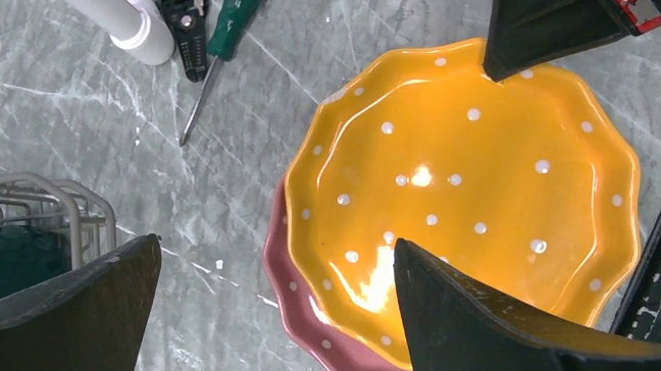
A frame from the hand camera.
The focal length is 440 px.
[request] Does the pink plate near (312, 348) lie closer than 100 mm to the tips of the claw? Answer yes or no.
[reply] no
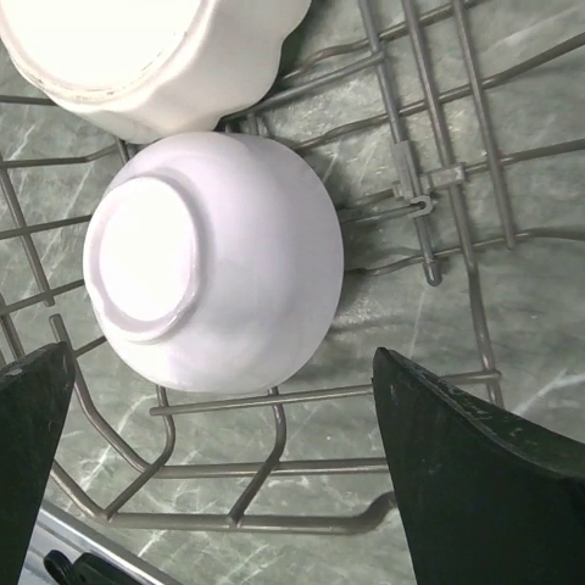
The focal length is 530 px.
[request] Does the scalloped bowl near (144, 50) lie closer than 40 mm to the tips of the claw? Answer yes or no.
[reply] no
